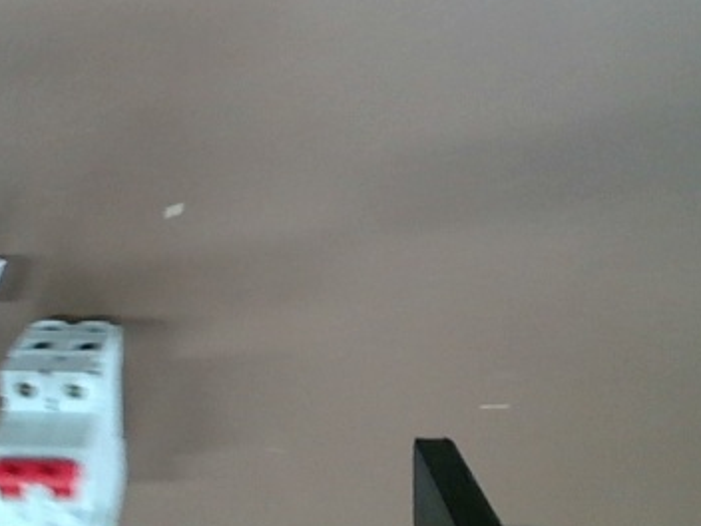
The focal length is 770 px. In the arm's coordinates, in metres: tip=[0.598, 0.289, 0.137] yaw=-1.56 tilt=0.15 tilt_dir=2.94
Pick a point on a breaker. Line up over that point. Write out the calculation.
Breaker: at (54, 455)
Where the gripper would land: (217, 233)
Error right in the picture ~ -0.053 m
Error up in the picture ~ -0.056 m
Picture right, in the arm's axes = (cos(yaw), sin(yaw)) = (cos(-1.56), sin(-1.56)) = (0.011, -1.000)
Picture up, in the arm's axes = (-sin(yaw), cos(yaw)) = (1.000, 0.011)
Move = error right * picture right + error up * picture up = -0.053 * (0.011, -1.000) + (-0.056) * (1.000, 0.011) = (-0.057, 0.052) m
Goal = tip + move = (0.598, 0.289) + (-0.057, 0.052) = (0.541, 0.341) m
Length of the move = sqrt((-0.057)**2 + 0.052**2) = 0.077 m
Lined up before moving (within 0.02 m)? 0.077 >= 0.02, so no
